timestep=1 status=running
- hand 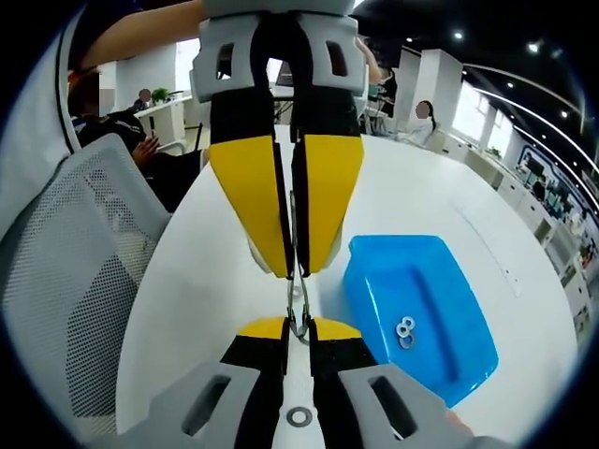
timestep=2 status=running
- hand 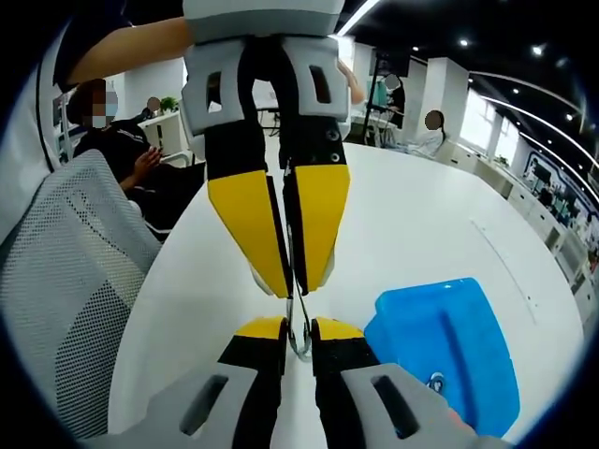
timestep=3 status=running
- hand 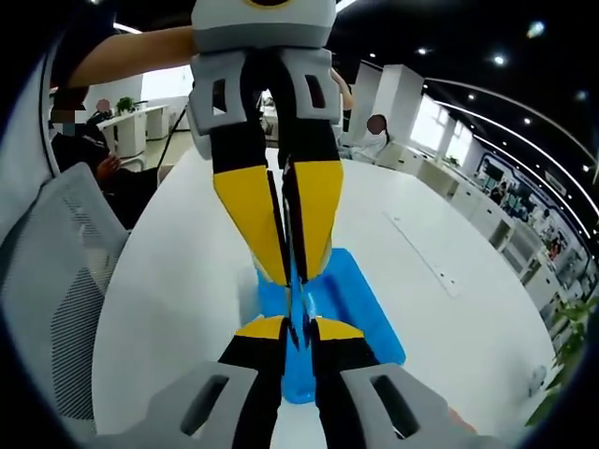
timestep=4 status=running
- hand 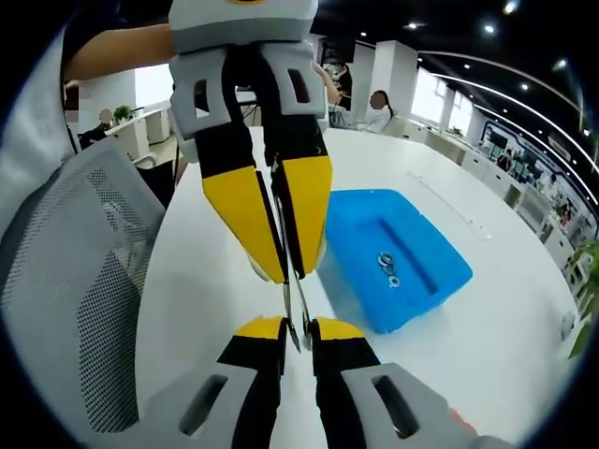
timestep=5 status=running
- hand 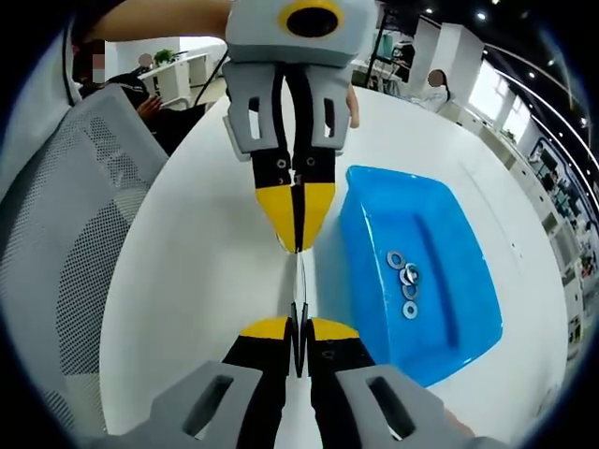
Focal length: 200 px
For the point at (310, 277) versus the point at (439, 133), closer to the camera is the point at (310, 277).
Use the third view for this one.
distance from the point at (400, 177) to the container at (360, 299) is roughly 0.856 m
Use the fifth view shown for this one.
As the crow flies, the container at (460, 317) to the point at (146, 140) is 0.419 m.
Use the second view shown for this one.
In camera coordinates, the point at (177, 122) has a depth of 2.310 m.
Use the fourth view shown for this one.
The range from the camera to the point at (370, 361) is 0.061 m.
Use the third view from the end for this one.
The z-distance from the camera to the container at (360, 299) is 0.221 m.
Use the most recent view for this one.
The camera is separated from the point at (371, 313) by 0.114 m.
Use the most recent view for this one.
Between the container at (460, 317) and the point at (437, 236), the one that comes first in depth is the container at (460, 317).
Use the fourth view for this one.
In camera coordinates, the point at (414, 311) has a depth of 0.122 m.
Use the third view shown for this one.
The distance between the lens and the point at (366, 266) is 0.324 m.
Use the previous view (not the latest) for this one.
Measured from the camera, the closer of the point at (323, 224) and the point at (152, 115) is the point at (323, 224).
